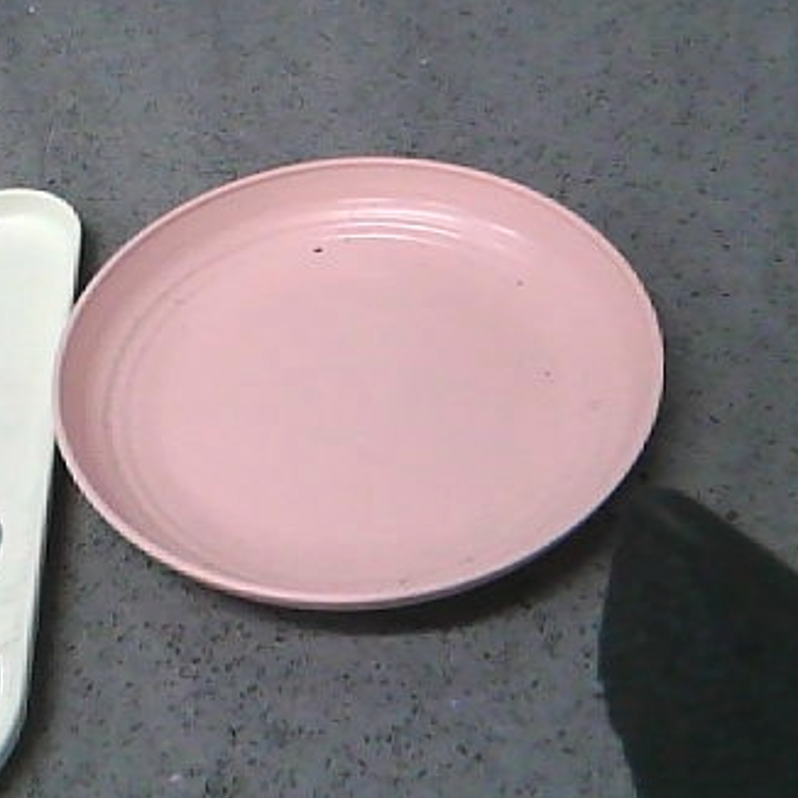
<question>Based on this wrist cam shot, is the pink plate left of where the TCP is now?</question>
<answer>No.</answer>
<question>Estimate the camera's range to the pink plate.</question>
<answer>16.5 inches.</answer>
